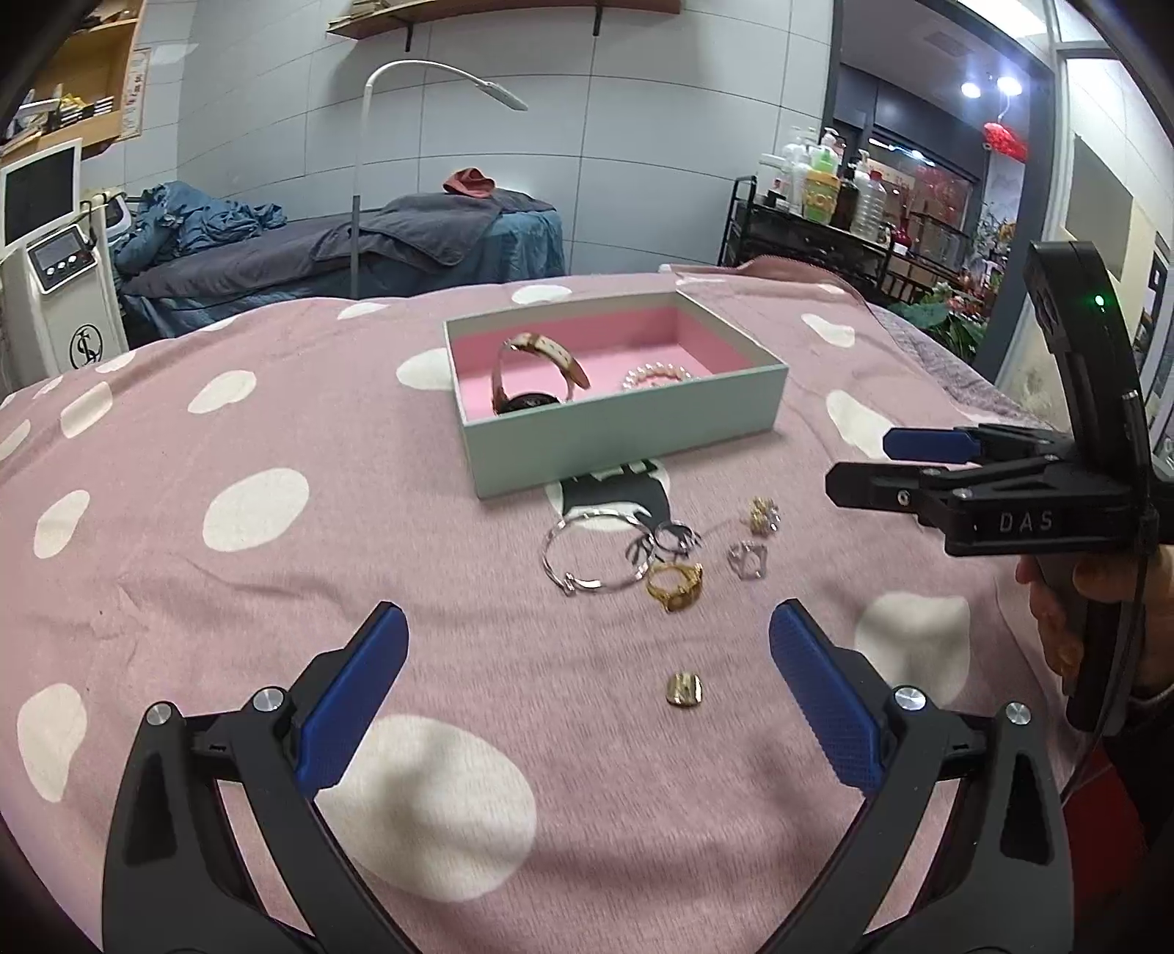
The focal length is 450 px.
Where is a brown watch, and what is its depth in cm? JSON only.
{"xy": [532, 343], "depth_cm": 25.6}
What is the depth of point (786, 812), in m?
0.102
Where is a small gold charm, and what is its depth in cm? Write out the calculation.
Position in the image: (687, 594)
Edges: (646, 588), (701, 588)
Size in the image = 701 - 646 = 55 px
Physical size ≈ 2.4 cm
Depth = focal length · physical size / size in the image = 450 · 2.4 / 55 = 19.6 cm
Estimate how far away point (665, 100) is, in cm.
101.8
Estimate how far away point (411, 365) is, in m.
0.343
